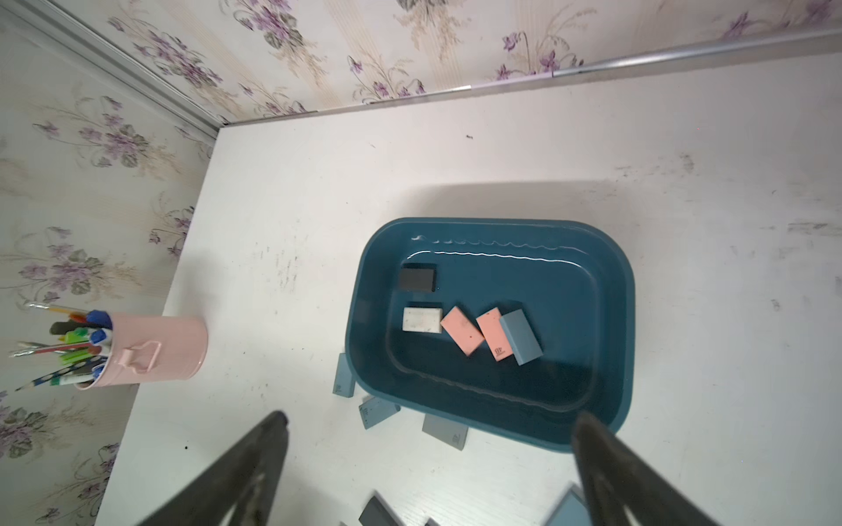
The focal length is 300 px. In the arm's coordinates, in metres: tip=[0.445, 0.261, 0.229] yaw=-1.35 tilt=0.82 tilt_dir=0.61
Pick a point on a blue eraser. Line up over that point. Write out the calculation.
Blue eraser: at (527, 351)
Spot straight below the gripper: (509, 379)
Offset right in the image ≈ 0.020 m
Offset up in the image ≈ 0.024 m
Image right, in the arm's axes = (cos(yaw), sin(yaw)) = (cos(-1.35), sin(-1.35)) = (0.219, -0.976)
Image up, in the arm's axes = (-sin(yaw), cos(yaw)) = (0.976, 0.219)
Move = offset right × image right + offset up × image up = 0.020 × (0.219, -0.976) + 0.024 × (0.976, 0.219) = (0.028, -0.014) m
Goal = tip + move = (0.445, 0.261) + (0.028, -0.014) = (0.473, 0.247) m
Distance to move = √(0.028² + (-0.014)²) = 0.031 m
Already lined up (within 0.02 m)? 0.031 ≥ 0.02, so no
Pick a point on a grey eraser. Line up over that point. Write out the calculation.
Grey eraser: at (451, 431)
Spot straight below the gripper: (509, 379)
Offset right in the image ≈ -0.059 m
Offset up in the image ≈ -0.048 m
Image right, in the arm's axes = (cos(yaw), sin(yaw)) = (cos(-1.35), sin(-1.35)) = (0.219, -0.976)
Image up, in the arm's axes = (-sin(yaw), cos(yaw)) = (0.976, 0.219)
Move = offset right × image right + offset up × image up = -0.059 × (0.219, -0.976) + (-0.048) × (0.976, 0.219) = (-0.060, 0.047) m
Goal = tip + move = (0.445, 0.261) + (-0.060, 0.047) = (0.385, 0.308) m
Distance to move = √((-0.060)² + 0.047²) = 0.076 m
Already lined up (within 0.02 m)? 0.076 ≥ 0.02, so no
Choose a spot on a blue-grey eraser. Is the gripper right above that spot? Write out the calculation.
Blue-grey eraser: at (343, 382)
Spot straight below the gripper: (509, 379)
Offset right in the image ≈ -0.193 m
Offset up in the image ≈ -0.010 m
Image right, in the arm's axes = (cos(yaw), sin(yaw)) = (cos(-1.35), sin(-1.35)) = (0.219, -0.976)
Image up, in the arm's axes = (-sin(yaw), cos(yaw)) = (0.976, 0.219)
Move = offset right × image right + offset up × image up = -0.193 × (0.219, -0.976) + (-0.010) × (0.976, 0.219) = (-0.052, 0.186) m
Goal = tip + move = (0.445, 0.261) + (-0.052, 0.186) = (0.393, 0.447) m
Distance to move = √((-0.052)² + 0.186²) = 0.193 m
Lined up (within 0.02 m)? 0.193 ≥ 0.02, so no
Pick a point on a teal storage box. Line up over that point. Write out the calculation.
Teal storage box: at (554, 269)
Spot straight below the gripper: (509, 379)
Offset right in the image ≈ 0.051 m
Offset up in the image ≈ 0.097 m
Image right, in the arm's axes = (cos(yaw), sin(yaw)) = (cos(-1.35), sin(-1.35)) = (0.219, -0.976)
Image up, in the arm's axes = (-sin(yaw), cos(yaw)) = (0.976, 0.219)
Move = offset right × image right + offset up × image up = 0.051 × (0.219, -0.976) + 0.097 × (0.976, 0.219) = (0.106, -0.029) m
Goal = tip + move = (0.445, 0.261) + (0.106, -0.029) = (0.551, 0.232) m
Distance to move = √(0.106² + (-0.029)²) = 0.110 m
Already lined up (within 0.02 m)? 0.110 ≥ 0.02, so no
